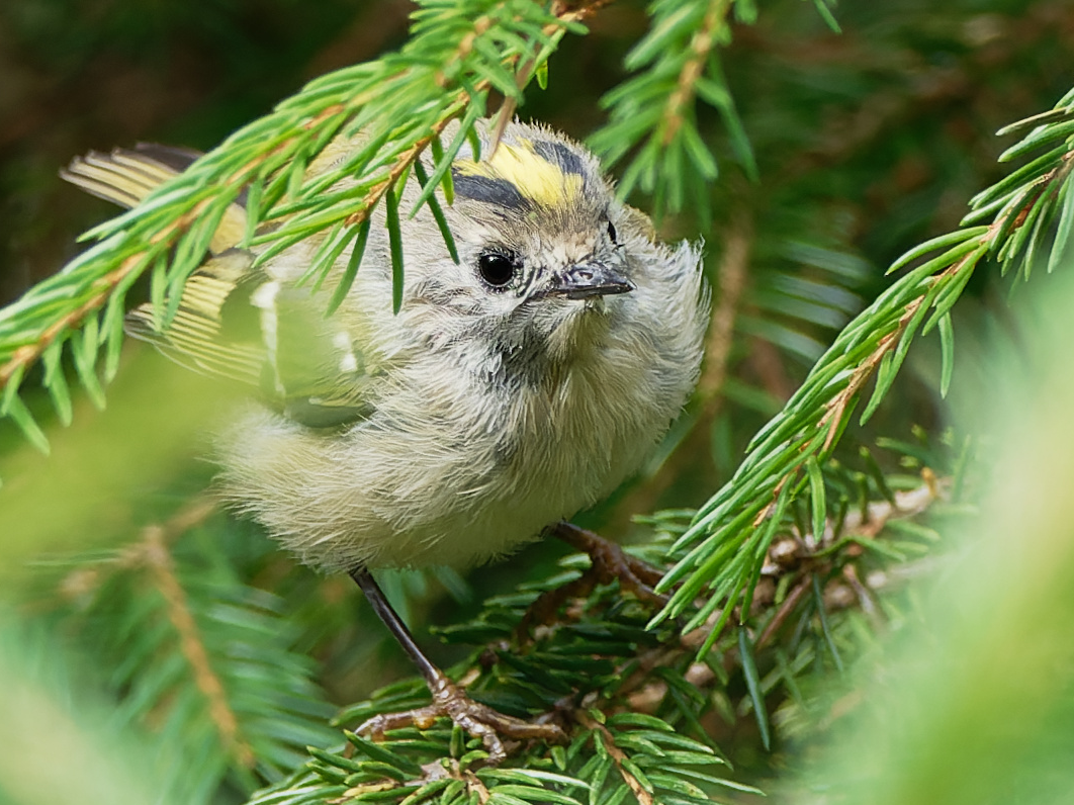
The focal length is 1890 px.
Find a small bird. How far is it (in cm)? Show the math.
Pixel: (440, 374)
Edges: (136, 336), (697, 359)
Apparent size = sqrt((697 - 136)^2 + (359 - 336)^2) = 561 px
True size ≈ 6.1 cm
Distance = focal length * true size / apparent size = 1890 * 6.1 / 561 = 20.6 cm
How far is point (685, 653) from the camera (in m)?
0.17
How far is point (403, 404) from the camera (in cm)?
20.2
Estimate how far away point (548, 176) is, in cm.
20.6
